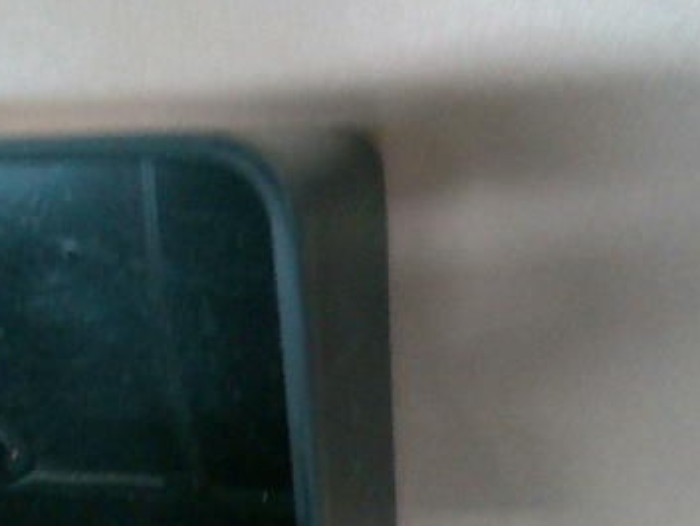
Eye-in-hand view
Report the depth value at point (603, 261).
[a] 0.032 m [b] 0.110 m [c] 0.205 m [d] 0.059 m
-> [c]
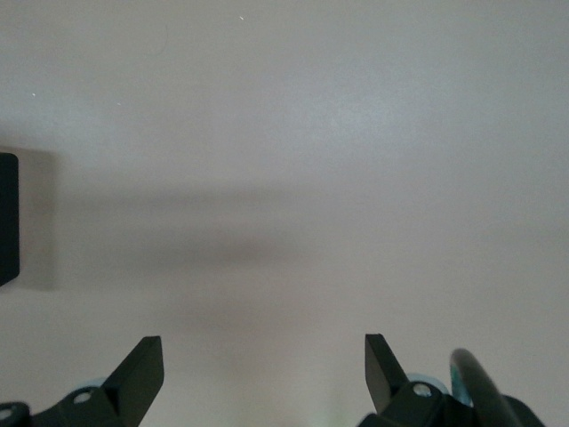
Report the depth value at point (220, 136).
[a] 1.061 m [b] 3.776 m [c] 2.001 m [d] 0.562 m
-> [d]
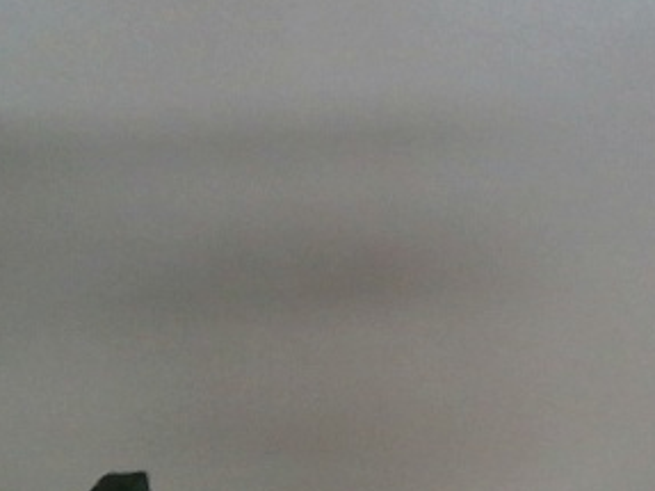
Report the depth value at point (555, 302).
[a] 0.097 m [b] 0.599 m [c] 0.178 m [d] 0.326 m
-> [b]
